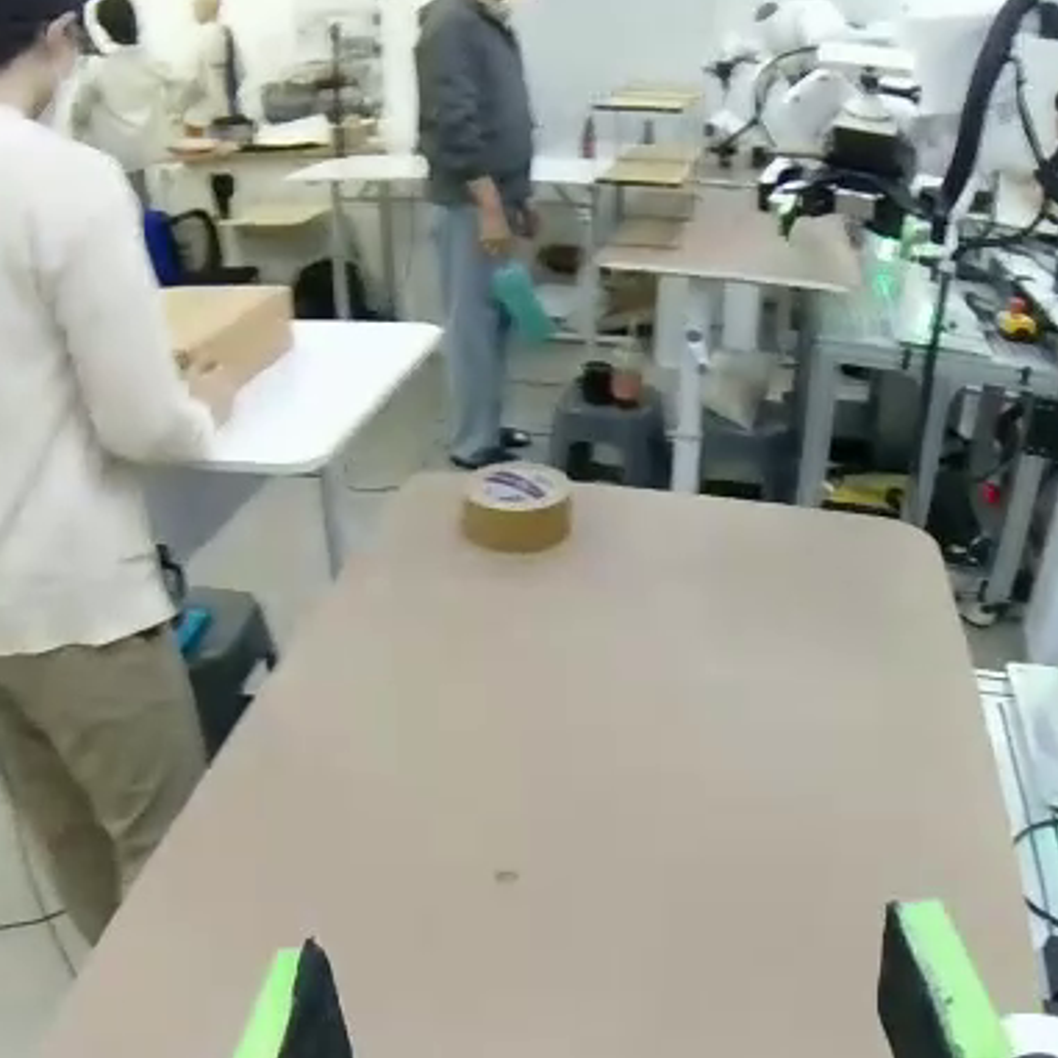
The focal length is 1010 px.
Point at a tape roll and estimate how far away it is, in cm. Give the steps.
Pixel: (515, 506)
Endpoints: (462, 506), (570, 506)
Span in pixels = 570 − 462 = 108 px
Real span ≈ 10.7 cm
Depth = focal length × real span ÷ span in pixels = 1010 × 10.7 ÷ 108 = 100.1 cm
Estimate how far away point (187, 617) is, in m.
1.75
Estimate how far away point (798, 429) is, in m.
2.46
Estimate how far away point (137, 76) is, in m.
3.62
